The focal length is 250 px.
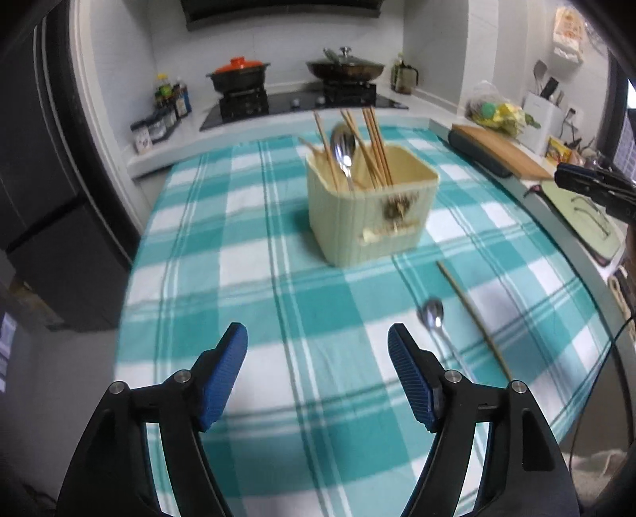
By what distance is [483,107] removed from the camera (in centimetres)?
64.1

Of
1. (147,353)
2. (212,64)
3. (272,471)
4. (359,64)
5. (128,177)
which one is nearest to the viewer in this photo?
(272,471)

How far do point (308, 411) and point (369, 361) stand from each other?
0.287ft

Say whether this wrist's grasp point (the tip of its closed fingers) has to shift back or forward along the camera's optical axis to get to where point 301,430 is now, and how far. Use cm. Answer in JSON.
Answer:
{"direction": "forward", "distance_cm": 7.6}

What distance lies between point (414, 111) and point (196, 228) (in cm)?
83.8

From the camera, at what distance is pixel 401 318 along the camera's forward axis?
0.287 meters

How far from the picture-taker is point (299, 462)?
18.3 centimetres

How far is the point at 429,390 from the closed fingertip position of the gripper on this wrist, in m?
0.073

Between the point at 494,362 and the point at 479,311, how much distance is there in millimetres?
78

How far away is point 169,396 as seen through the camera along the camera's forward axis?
0.204 ft

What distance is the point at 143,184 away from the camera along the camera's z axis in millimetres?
621

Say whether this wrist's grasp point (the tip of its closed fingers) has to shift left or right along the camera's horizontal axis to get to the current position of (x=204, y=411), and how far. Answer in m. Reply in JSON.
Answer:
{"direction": "left", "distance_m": 0.035}

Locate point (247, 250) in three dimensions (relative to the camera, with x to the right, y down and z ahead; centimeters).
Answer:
(-10.6, -2.0, 36.8)

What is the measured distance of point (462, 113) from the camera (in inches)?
29.87

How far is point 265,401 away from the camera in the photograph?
8.96 inches

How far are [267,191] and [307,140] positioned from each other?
0.883 ft

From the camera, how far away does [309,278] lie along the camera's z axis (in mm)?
333

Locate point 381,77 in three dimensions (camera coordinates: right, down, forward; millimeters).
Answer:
(351, -1005, 1014)

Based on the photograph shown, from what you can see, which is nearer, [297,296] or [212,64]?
[297,296]

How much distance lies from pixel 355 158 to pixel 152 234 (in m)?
0.401

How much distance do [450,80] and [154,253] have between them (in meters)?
1.196

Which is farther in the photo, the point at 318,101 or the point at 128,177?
the point at 318,101

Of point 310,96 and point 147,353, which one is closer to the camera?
point 147,353

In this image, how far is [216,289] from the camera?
0.322 m

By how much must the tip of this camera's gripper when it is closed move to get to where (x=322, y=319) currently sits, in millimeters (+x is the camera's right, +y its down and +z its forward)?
(9, 33, 161)

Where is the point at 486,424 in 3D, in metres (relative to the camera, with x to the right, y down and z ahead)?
(0.196, 0.185, 0.184)

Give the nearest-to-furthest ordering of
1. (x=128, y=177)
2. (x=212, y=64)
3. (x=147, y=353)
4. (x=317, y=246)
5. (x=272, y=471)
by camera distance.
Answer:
1. (x=272, y=471)
2. (x=147, y=353)
3. (x=317, y=246)
4. (x=128, y=177)
5. (x=212, y=64)
